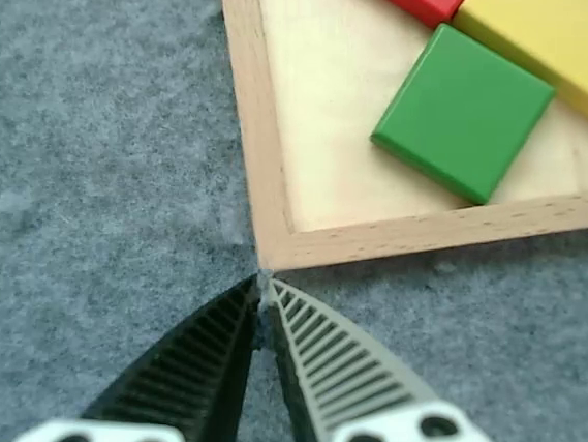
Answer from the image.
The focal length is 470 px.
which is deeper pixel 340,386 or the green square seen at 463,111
the green square seen at 463,111
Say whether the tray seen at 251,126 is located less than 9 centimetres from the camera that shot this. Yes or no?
no
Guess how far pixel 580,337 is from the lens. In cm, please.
about 12.5 centimetres
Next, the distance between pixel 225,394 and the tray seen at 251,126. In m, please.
about 0.071 metres
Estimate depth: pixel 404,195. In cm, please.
about 12.8 centimetres
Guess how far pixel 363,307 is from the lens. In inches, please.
about 5.1 inches
